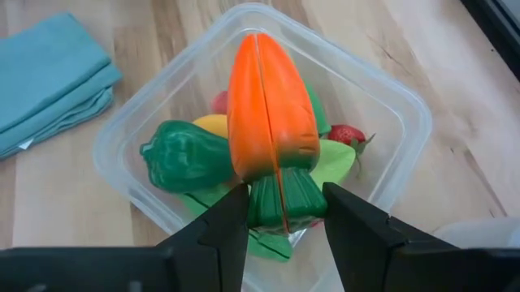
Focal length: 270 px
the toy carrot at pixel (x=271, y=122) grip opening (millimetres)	34
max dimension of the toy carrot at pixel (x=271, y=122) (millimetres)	79
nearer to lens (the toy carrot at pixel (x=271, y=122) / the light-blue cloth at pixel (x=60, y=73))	toy carrot
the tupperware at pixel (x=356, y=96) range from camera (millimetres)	264
